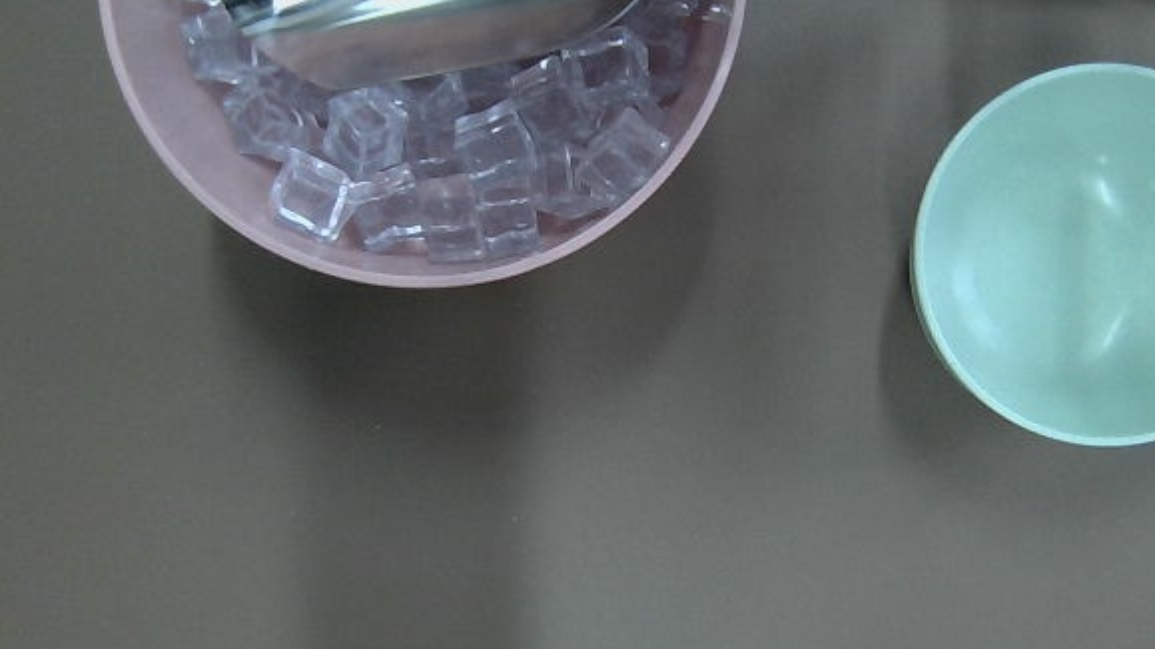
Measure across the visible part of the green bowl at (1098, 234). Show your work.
Physical size ≈ 13.6 cm
Opposite edges: (1094, 64), (1094, 444)
Size in the image = 444 − 64 = 380 px
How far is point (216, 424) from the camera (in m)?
0.382
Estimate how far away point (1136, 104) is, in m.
0.341
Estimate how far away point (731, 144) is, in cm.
38.5
